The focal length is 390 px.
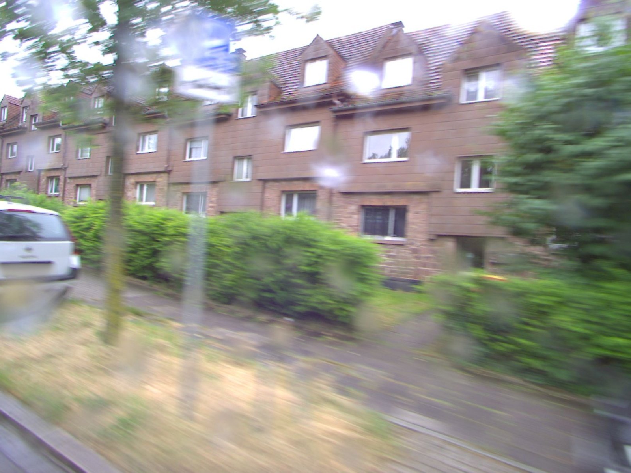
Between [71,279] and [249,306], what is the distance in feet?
9.38

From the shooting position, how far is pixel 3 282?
491 centimetres

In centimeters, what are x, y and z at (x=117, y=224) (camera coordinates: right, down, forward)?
(-199, -12, 384)

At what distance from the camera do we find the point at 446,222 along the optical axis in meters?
12.8

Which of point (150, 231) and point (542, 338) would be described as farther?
point (150, 231)

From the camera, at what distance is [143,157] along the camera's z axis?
2063 cm

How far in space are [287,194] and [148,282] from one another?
8774 millimetres

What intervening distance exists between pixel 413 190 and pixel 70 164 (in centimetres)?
2196

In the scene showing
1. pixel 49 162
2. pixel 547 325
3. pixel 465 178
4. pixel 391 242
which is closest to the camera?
pixel 547 325

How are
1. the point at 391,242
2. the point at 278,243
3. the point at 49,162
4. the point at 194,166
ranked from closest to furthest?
the point at 278,243, the point at 391,242, the point at 194,166, the point at 49,162

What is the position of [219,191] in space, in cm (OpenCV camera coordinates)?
(-440, -199, 1771)

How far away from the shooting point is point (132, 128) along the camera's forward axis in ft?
13.4

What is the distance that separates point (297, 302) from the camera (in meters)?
6.45

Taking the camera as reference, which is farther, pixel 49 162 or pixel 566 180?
pixel 49 162

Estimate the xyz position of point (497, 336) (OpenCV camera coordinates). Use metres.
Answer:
(2.35, 1.25, 5.10)

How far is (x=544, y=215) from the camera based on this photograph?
4.70 metres

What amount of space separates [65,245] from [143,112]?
2.68 m

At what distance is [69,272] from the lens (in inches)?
221

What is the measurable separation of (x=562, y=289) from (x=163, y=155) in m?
19.2

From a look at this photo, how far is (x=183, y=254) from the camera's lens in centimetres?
759

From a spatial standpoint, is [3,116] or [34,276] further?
[3,116]

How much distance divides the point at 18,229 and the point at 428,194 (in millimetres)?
11359

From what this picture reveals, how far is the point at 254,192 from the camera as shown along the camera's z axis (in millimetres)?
16762
